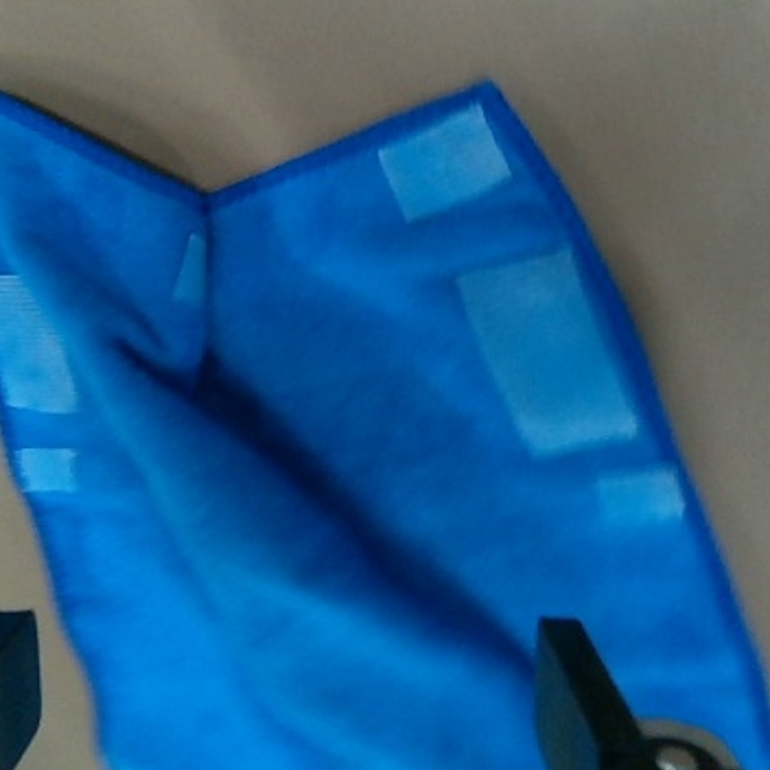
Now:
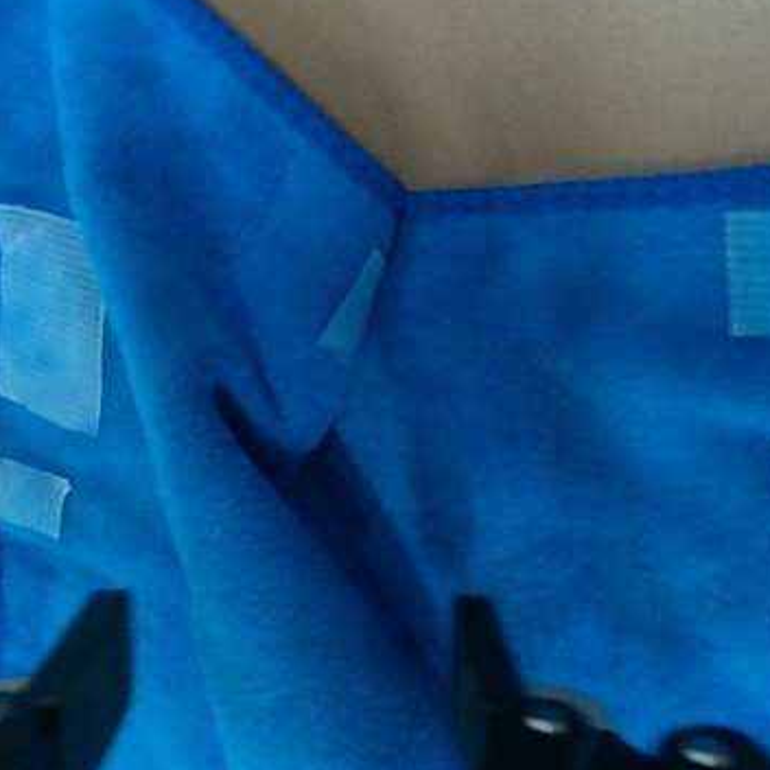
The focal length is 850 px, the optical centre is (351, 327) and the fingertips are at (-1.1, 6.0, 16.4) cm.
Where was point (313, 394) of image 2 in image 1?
[182, 331]
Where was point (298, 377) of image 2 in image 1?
[168, 322]
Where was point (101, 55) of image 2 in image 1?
[3, 167]
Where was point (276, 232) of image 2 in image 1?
[130, 241]
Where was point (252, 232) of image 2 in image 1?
[117, 246]
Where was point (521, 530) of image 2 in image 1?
[340, 382]
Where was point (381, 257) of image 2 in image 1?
[199, 237]
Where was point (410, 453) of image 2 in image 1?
[262, 356]
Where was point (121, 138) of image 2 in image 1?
[27, 213]
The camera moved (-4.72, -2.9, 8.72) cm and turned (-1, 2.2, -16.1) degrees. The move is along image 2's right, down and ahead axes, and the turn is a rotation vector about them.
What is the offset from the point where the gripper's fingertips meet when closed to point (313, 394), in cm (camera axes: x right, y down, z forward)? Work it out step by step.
Same point in image 1: (182, 331)
Lens distortion: small
Without the rotation = (182, 331) rotated by (1, -2.2, 16.1) degrees = (156, 264)
Shift in x = 156 − 313 = -157 px
Pixels from centre = 156 − 351 = -195 px
Depth = (focal length × move right − pixels from centre × move ahead) / shift = (850 × (-4.72) − (-195) × 8.72) / (-157) = (-4012 − (-1700.4)) / (-157) = -2311.6 / (-157) = 14.7 cm
Right of the camera = (x − centre x) × depth / focal length = (313 − 351) × 14.7 / 850 = -0.7 cm
Down from the camera = (y − centre y) × depth / focal length = (394 − 327) × 14.7 / 850 = 1.2 cm
Offset = (right, down, depth) − fingertips = (-0.7, 1.2, 14.7) − (-1.1, 6.0, 16.4) = (0.4, -4.8, -1.7) cm
Between the fingers? no
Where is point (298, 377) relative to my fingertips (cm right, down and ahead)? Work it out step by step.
Same point in image 1: (168, 322)
Lens distortion: small
Without the rotation = (168, 322) rotated by (1, -2.2, 16.1) degrees = (145, 252)
Shift in x = 145 − 298 = -153 px
Pixels from centre = 145 − 351 = -206 px
Depth = (focal length × move right − pixels from centre × move ahead) / shift = (850 × (-4.72) − (-206) × 8.72) / (-153) = (-4012 − (-1796.32)) / (-153) = -2215.68 / (-153) = 14.5 cm
Right of the camera = (x − centre x) × depth / focal length = (298 − 351) × 14.5 / 850 = -0.9 cm
Down from the camera = (y − centre y) × depth / focal length = (377 − 327) × 14.5 / 850 = 0.9 cm
Offset = (right, down, depth) − fingertips = (-0.9, 0.9, 14.5) − (-1.1, 6.0, 16.4) = (0.2, -5.1, -1.9) cm
Between the fingers? no
